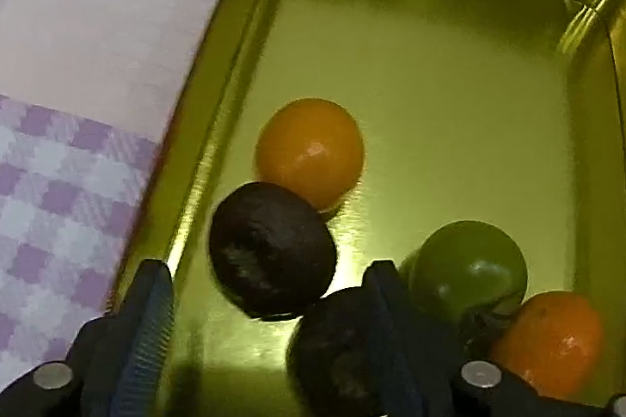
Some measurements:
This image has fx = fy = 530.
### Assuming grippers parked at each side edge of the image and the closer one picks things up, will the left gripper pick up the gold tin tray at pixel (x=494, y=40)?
No.

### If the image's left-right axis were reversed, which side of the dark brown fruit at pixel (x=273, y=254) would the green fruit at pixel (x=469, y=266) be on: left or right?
Left.

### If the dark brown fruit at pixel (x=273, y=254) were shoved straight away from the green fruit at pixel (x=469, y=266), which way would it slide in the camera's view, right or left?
Left.

